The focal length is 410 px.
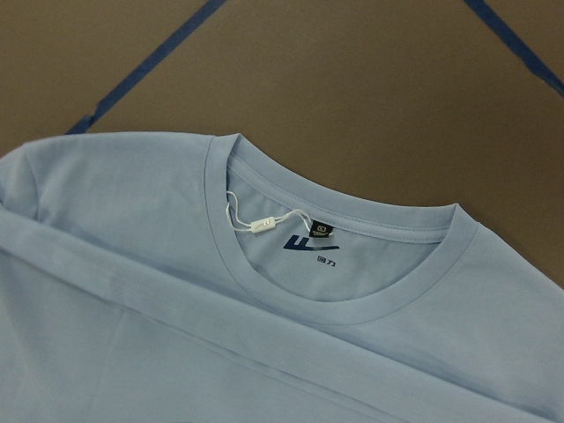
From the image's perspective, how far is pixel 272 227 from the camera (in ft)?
0.973

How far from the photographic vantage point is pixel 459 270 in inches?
11.01

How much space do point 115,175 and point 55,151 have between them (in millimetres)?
54

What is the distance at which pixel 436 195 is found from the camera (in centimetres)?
28.3

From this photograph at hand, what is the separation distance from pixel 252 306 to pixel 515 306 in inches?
7.09

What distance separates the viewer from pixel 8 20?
0.330m

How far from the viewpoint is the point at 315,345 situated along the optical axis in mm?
284

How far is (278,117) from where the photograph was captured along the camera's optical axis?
0.980 ft

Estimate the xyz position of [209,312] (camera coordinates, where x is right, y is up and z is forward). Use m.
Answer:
(-0.054, -0.074, 0.296)

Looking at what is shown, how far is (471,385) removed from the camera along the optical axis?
275 millimetres

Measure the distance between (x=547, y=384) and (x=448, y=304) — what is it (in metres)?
0.081

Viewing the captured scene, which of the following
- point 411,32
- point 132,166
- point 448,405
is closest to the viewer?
point 448,405

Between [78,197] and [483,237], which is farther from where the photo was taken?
[78,197]

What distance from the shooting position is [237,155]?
302mm

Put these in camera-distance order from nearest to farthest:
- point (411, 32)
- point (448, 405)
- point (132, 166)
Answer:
point (448, 405)
point (411, 32)
point (132, 166)

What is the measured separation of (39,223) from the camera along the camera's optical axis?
32.1 centimetres

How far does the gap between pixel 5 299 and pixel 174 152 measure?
180 millimetres

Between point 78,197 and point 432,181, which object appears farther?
point 78,197

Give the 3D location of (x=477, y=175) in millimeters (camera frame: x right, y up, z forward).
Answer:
(133, 24, 280)

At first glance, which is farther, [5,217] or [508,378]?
[5,217]

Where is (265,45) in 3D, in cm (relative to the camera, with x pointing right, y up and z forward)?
(-1.3, 12.2, 30.1)

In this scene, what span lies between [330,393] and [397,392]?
0.045m

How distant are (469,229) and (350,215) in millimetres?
81
